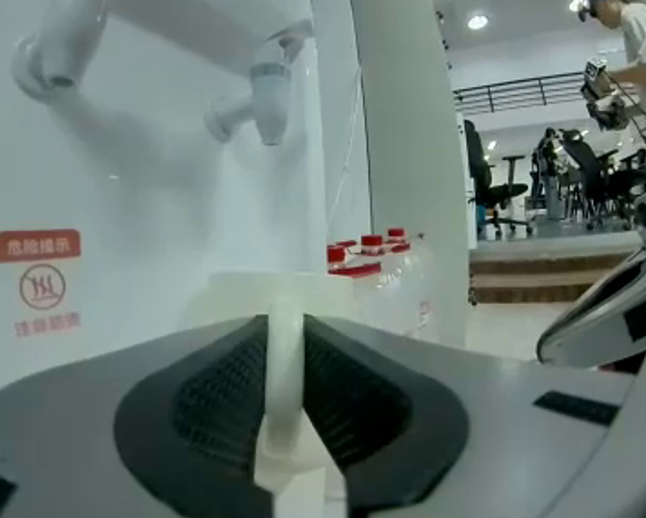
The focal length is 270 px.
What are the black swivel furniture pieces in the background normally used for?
Sitting on
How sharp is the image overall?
Somewhat soft and blurry
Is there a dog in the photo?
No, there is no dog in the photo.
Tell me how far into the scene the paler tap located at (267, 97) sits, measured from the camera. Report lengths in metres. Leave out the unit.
0.125
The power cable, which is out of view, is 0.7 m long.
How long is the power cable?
0.7 m
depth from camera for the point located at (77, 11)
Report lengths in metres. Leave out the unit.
0.035
